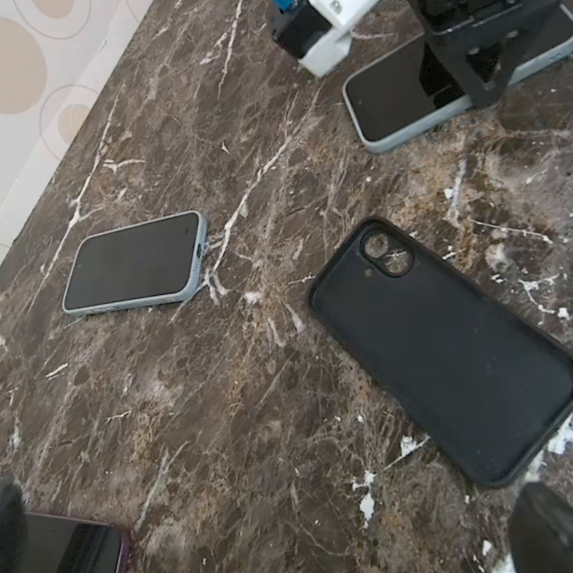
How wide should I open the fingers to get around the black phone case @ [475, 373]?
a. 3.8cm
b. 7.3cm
b
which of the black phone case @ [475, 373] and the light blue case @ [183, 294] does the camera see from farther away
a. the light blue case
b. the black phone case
a
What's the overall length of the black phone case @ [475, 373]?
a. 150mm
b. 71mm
a
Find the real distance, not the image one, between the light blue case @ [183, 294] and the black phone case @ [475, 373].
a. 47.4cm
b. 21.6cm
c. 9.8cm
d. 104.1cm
b
